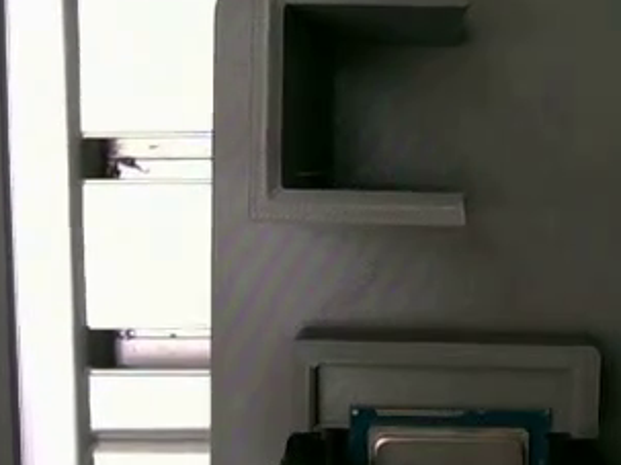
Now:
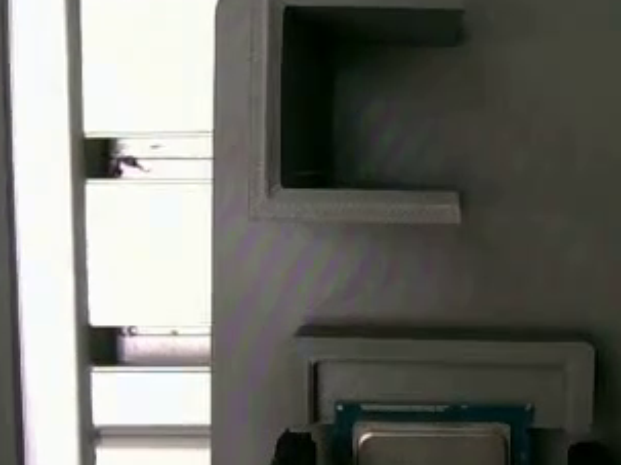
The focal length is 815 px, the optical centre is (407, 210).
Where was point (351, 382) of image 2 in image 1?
[353, 386]
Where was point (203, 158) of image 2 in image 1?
[203, 159]
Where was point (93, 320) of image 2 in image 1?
[90, 322]
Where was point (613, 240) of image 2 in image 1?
[618, 242]
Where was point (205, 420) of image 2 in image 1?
[205, 425]
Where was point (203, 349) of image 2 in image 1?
[203, 352]
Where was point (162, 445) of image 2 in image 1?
[162, 449]
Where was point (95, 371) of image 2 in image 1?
[93, 374]
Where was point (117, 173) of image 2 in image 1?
[116, 173]
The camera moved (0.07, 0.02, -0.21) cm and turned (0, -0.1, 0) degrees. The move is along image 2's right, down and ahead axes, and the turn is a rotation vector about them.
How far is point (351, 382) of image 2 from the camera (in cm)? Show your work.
In image 1: (353, 386)
Lens distortion: small
Corrected for the turn = (353, 386) rotated by (0, 0.1, 0) degrees = (354, 386)
Disparity in y = 386 - 382 = 4 px, too small to triangulate
Depth by eye ≈ 15.6 cm
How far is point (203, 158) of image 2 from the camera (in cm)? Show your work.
In image 1: (203, 159)
Lens distortion: small
Corrected for the turn = (203, 159) rotated by (0, 0.1, 0) degrees = (205, 159)
Disparity in x = 205 - 203 = 2 px, too small to triangulate
Depth by eye ≈ 17.4 cm
